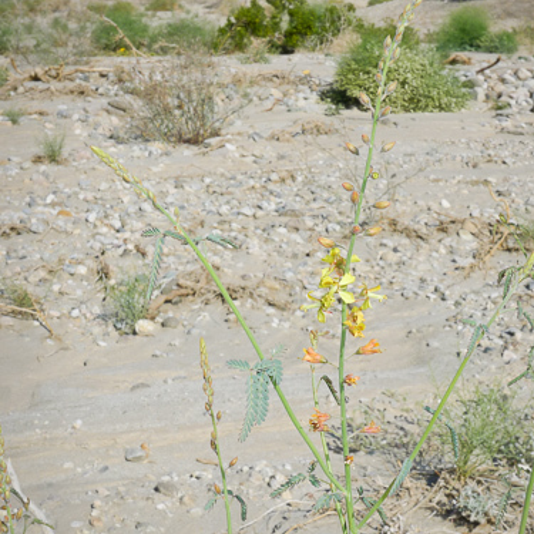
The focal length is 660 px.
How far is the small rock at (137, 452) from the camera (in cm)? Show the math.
Opposite edges: (124, 459), (148, 450)
Real size: about 11.1 cm
Size in pixels = sqrt((148 - 124)^2 + (459 - 450)^2) = 26 px
Depth = focal length * real size / size in pixels = 660 * 11.1 / 26 = 281.8 cm
